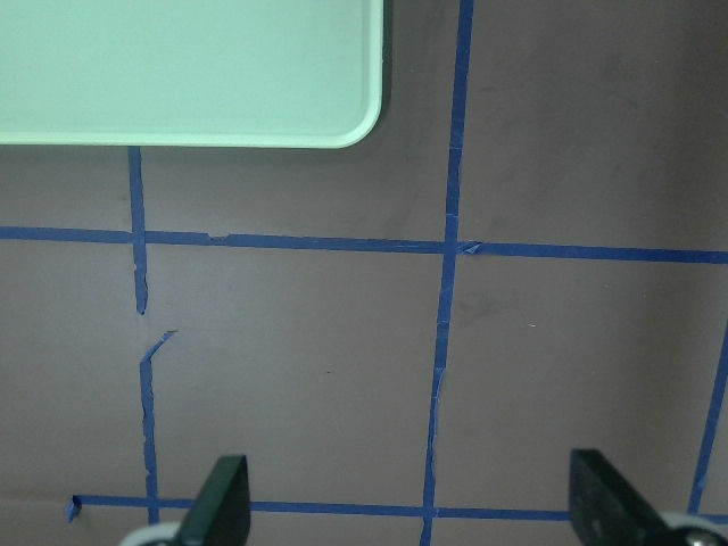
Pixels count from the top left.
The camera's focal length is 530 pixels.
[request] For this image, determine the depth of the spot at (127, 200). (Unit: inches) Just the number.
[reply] 16.1
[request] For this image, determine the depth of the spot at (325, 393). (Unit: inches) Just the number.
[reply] 17.7
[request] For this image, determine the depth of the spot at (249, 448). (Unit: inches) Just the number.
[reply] 18.2
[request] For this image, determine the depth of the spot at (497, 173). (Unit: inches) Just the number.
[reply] 16.0
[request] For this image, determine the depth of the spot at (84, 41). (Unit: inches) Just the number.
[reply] 14.9
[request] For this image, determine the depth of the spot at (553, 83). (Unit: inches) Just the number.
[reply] 15.3
